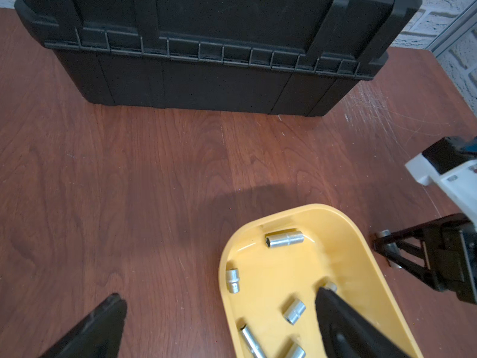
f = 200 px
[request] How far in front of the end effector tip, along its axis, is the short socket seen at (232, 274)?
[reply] About 0.096 m, forward only.
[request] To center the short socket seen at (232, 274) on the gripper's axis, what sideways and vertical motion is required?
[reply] Move 0.010 m to the right and 0.101 m down.
